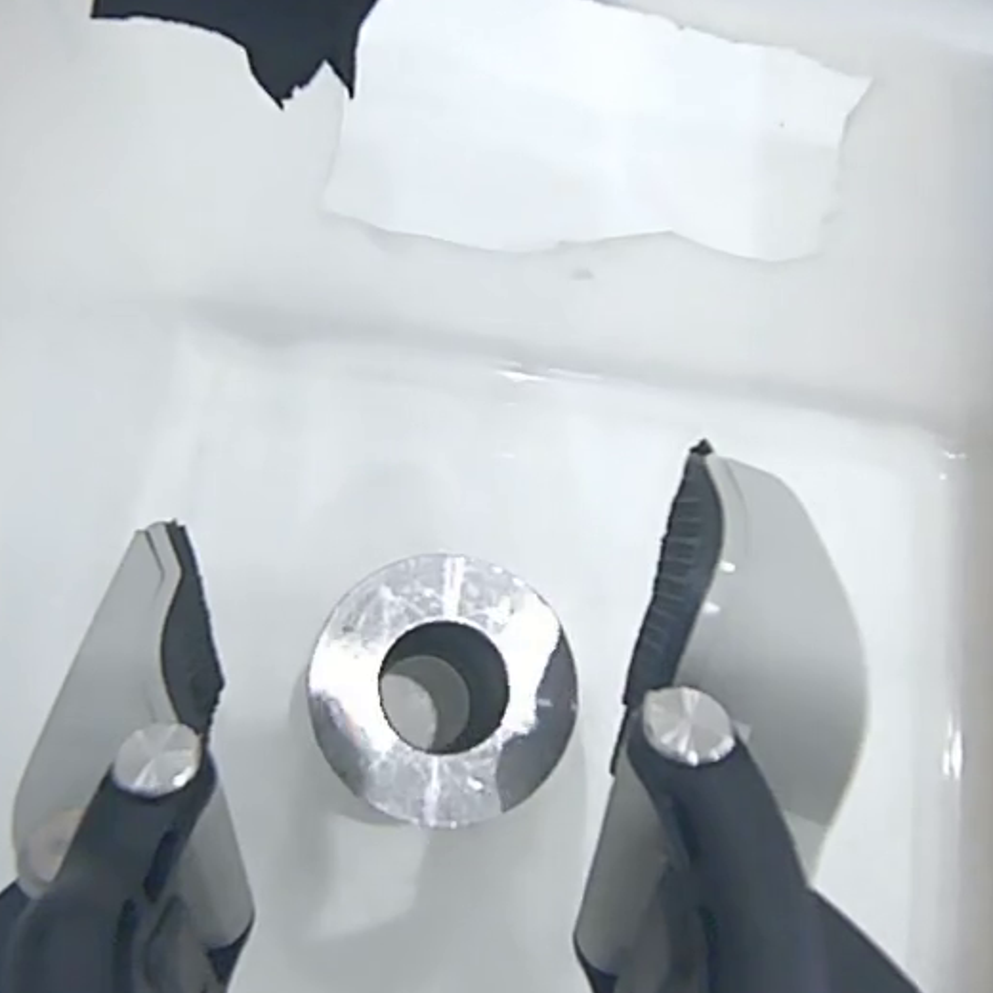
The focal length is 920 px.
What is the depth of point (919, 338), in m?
0.17
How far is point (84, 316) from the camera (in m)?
0.17
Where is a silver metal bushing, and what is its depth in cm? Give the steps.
Location: (443, 671)
Edge pixels: (347, 594), (537, 784)
Size in pixels = sqrt((537 - 347)**2 + (784 - 594)**2) = 269 px
True size ~ 3.8 cm
Depth = focal length * true size / size in pixels = 920 * 3.8 / 269 = 13.0 cm
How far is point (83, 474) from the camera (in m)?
0.18
